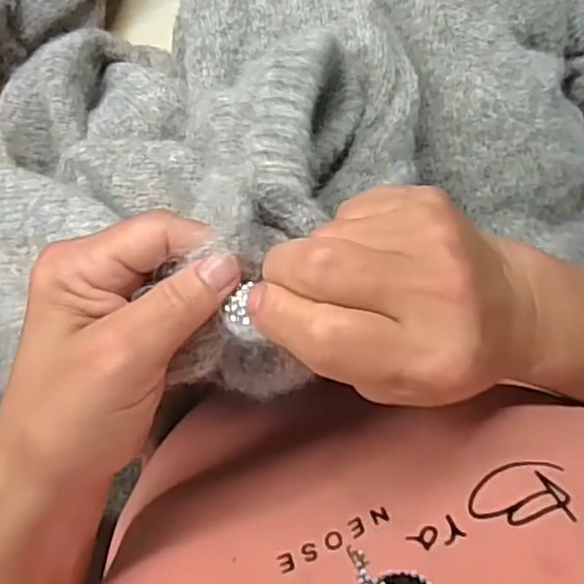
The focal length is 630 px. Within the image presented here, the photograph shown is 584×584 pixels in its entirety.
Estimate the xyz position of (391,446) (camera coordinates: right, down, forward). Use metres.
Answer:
(0.040, 0.057, 0.275)

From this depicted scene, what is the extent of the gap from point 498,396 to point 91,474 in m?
0.160

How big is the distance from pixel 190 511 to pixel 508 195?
251mm

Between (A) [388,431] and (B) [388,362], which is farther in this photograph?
(A) [388,431]

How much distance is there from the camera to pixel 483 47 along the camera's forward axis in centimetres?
37.7

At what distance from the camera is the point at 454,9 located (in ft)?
1.247

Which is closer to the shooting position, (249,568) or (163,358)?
(163,358)

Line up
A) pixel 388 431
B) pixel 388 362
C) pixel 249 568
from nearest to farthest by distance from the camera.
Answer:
1. pixel 388 362
2. pixel 249 568
3. pixel 388 431

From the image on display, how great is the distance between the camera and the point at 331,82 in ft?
1.207

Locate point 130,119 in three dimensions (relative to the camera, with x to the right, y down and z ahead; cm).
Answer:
(-11.4, -12.4, 43.2)

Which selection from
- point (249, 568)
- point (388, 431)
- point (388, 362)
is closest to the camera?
point (388, 362)

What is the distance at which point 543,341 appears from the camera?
252 mm

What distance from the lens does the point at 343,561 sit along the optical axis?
0.812 ft

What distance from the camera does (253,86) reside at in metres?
0.312

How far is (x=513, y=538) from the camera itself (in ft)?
0.760

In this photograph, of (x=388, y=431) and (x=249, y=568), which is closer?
(x=249, y=568)

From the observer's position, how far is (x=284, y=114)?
0.301m

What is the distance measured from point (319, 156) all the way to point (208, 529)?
7.67 inches

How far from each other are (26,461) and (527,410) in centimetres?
18.6

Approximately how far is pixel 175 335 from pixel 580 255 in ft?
1.001

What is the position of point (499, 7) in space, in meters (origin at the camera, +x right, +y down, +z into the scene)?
(0.131, -0.180, 0.374)

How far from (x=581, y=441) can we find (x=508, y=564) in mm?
60

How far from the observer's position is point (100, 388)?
204 mm
